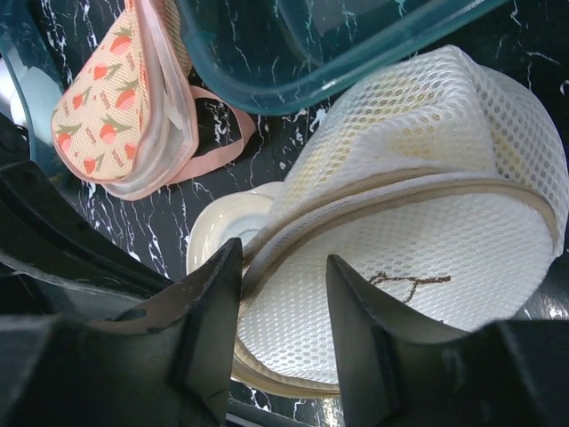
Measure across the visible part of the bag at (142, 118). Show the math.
Actual span ≈ 18.0 cm
Endpoints: (96, 49), (183, 180)
Span in the image = √((183 - 96)² + (180 - 49)²) = 157 px
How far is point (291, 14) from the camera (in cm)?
27.1
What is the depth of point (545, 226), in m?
0.148
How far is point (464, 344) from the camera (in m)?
0.039
